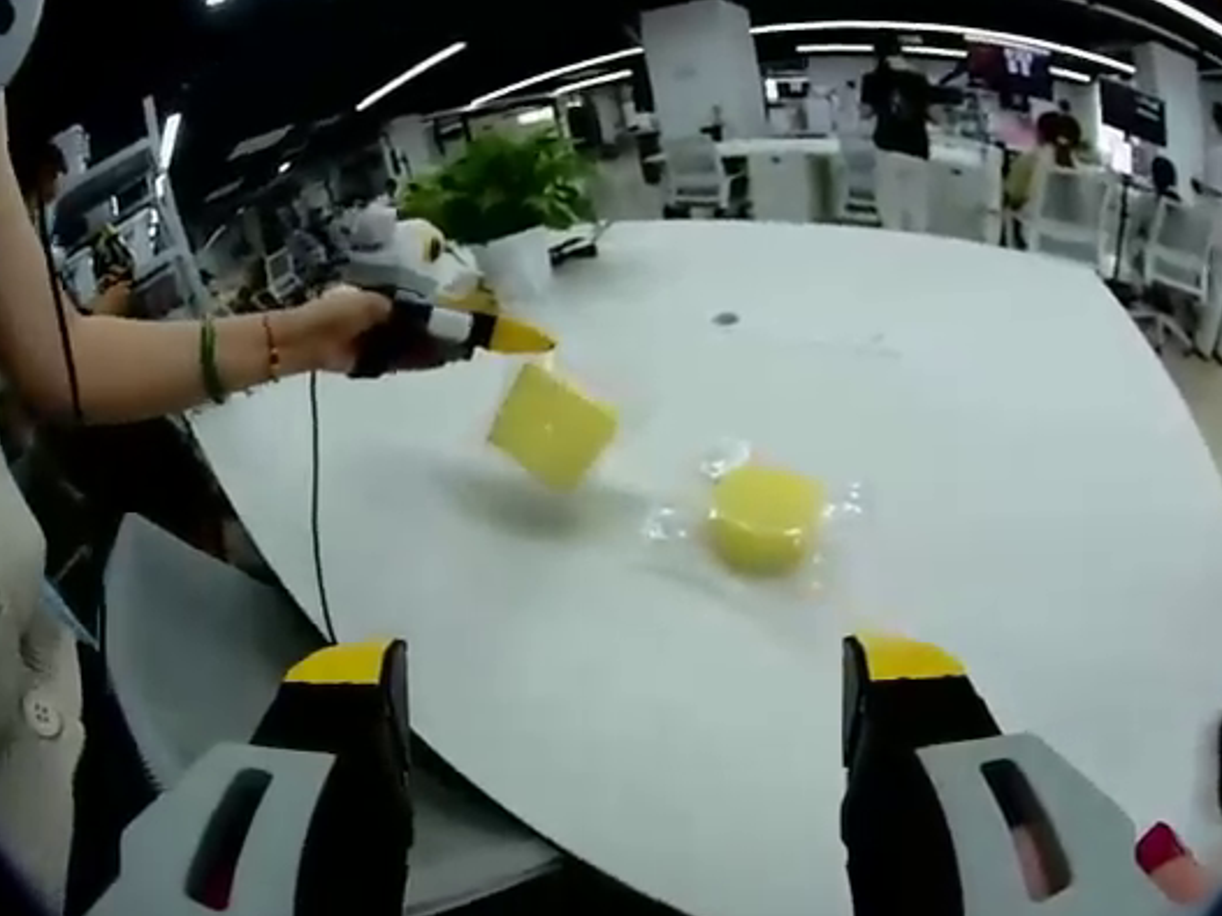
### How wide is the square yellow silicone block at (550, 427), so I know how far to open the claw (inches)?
3.6 in.

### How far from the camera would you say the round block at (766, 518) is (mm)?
314 mm.

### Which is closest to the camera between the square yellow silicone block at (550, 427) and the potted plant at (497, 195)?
The square yellow silicone block.

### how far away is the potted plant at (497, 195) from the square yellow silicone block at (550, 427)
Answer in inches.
22.2 in.

